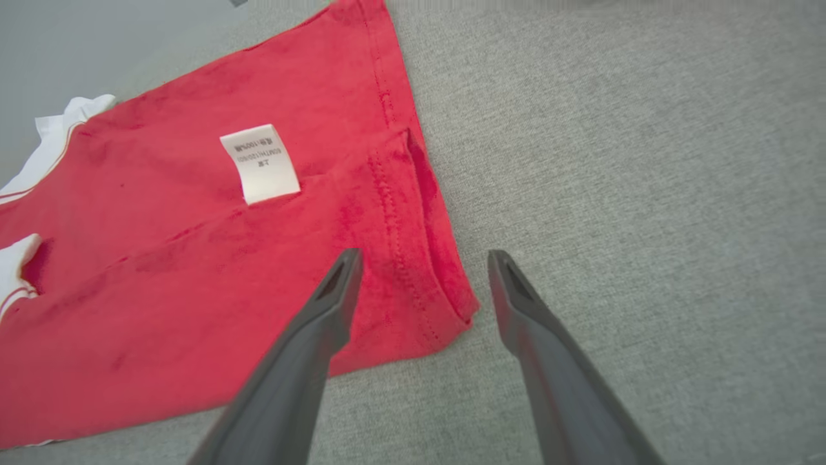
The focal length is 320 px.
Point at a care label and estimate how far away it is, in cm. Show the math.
Location: (259, 163)
Endpoints: (247, 129), (275, 197)
Apparent span = √((275 − 247)² + (197 − 129)²) = 74 px
Actual span ≈ 3.3 cm
Distance = focal length × actual span ÷ apparent span = 320 × 3.3 ÷ 74 = 14.3 cm
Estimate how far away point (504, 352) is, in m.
0.119
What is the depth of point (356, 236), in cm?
13.5
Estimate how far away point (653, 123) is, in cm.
13.2
